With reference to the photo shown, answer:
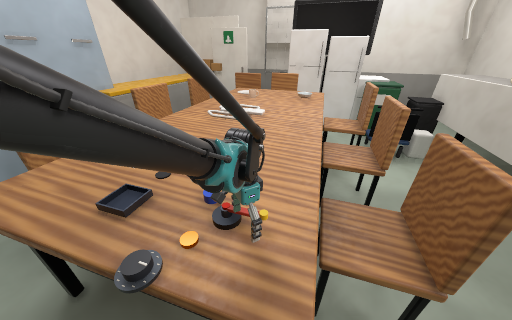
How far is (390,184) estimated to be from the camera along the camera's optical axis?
2165 millimetres

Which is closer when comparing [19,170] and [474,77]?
[19,170]

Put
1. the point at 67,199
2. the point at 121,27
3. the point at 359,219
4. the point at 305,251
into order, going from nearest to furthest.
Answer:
the point at 305,251 → the point at 67,199 → the point at 359,219 → the point at 121,27

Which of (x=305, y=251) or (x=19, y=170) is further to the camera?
(x=19, y=170)

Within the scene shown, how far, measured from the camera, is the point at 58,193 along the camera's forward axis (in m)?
0.796

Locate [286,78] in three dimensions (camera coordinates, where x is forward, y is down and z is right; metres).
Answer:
(3.346, -1.390, 0.520)

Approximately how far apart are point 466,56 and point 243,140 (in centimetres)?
554.9

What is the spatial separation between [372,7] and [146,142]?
3920 millimetres

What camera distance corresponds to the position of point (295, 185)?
85.6 cm

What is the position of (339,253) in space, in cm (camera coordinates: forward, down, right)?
(86.9, 41.4, 37.0)

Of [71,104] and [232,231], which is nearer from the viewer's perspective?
[71,104]

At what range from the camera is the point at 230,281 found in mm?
496

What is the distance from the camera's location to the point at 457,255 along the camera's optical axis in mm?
659

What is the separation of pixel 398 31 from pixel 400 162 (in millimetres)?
2971

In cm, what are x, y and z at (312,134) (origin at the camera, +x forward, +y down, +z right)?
(139.1, -18.1, 40.1)

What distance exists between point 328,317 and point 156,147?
134.0cm

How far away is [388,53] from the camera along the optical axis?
13.271 feet

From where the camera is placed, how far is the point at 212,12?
4.670 meters

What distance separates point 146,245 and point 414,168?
299.5cm

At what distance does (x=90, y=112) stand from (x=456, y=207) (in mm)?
1015

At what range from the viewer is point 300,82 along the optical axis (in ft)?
11.686

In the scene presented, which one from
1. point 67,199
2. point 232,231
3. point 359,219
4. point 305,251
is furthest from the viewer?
point 359,219

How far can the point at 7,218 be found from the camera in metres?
0.675
